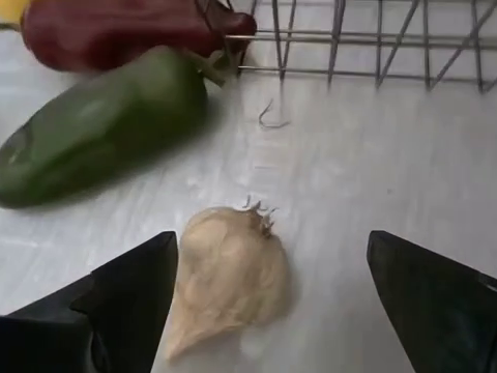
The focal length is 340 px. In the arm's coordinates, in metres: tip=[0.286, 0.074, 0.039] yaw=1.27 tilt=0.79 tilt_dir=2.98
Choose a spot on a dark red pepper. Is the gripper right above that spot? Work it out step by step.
Dark red pepper: pixel (119, 30)
Going straight down, the gripper lands at: (274, 254)
Gap right in the image ≈ -0.075 m
Gap up in the image ≈ 0.120 m
Image right, in the arm's axes = (cos(yaw), sin(yaw)) = (cos(1.27), sin(1.27)) = (0.296, 0.955)
Image up, in the arm's axes = (-sin(yaw), cos(yaw)) = (-0.955, 0.296)
Move = gap right × image right + gap up × image up = -0.075 × (0.296, 0.955) + 0.120 × (-0.955, 0.296) = (-0.137, -0.036) m
New position = tip + move = (0.286, 0.074) + (-0.137, -0.036) = (0.149, 0.038) m
Length of the move = √((-0.137)² + (-0.036)²) = 0.142 m
Lined up (within 0.02 m)? 0.142 ≥ 0.02, so no
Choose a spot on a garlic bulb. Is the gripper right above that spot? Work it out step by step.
Garlic bulb: pixel (230, 279)
Going straight down, the gripper lands at: (274, 254)
Gap right in the image ≈ -0.014 m
Gap up in the image ≈ -0.010 m
Image right, in the arm's axes = (cos(yaw), sin(yaw)) = (cos(1.27), sin(1.27)) = (0.296, 0.955)
Image up, in the arm's axes = (-sin(yaw), cos(yaw)) = (-0.955, 0.296)
Move = gap right × image right + gap up × image up = -0.014 × (0.296, 0.955) + (-0.010) × (-0.955, 0.296) = (0.005, -0.016) m
New position = tip + move = (0.286, 0.074) + (0.005, -0.016) = (0.291, 0.058) m
Length of the move = √(0.005² + (-0.016)²) = 0.017 m
Lined up (within 0.02 m)? 0.017 < 0.02, so yes
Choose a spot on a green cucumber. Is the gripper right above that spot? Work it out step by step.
Green cucumber: pixel (98, 131)
Going straight down, the gripper lands at: (274, 254)
Gap right in the image ≈ -0.076 m
Gap up in the image ≈ 0.059 m
Image right, in the arm's axes = (cos(yaw), sin(yaw)) = (cos(1.27), sin(1.27)) = (0.296, 0.955)
Image up, in the arm's axes = (-sin(yaw), cos(yaw)) = (-0.955, 0.296)
Move = gap right × image right + gap up × image up = -0.076 × (0.296, 0.955) + 0.059 × (-0.955, 0.296) = (-0.079, -0.055) m
New position = tip + move = (0.286, 0.074) + (-0.079, -0.055) = (0.207, 0.019) m
Length of the move = √((-0.079)² + (-0.055)²) = 0.096 m
Lined up (within 0.02 m)? 0.096 ≥ 0.02, so no
